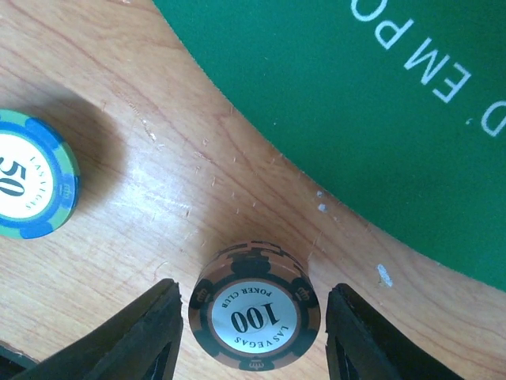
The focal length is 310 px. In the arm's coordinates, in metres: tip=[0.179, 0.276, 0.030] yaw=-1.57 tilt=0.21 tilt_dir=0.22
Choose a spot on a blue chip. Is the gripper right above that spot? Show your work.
Blue chip: at (39, 169)
Where the gripper would land: (256, 299)
Gap right in the image: about -0.065 m
Gap up in the image: about 0.039 m
Image right, in the arm's axes = (cos(yaw), sin(yaw)) = (cos(-1.57), sin(-1.57)) = (0.001, -1.000)
Image up, in the arm's axes = (-sin(yaw), cos(yaw)) = (1.000, 0.001)
Move = gap right * image right + gap up * image up = -0.065 * (0.001, -1.000) + 0.039 * (1.000, 0.001) = (0.039, 0.065) m
New position = tip + move = (0.179, 0.276) + (0.039, 0.065) = (0.218, 0.341) m
Distance to move = sqrt(0.039^2 + 0.065^2) = 0.076 m
Lined up (within 0.02 m)? 0.076 >= 0.02, so no
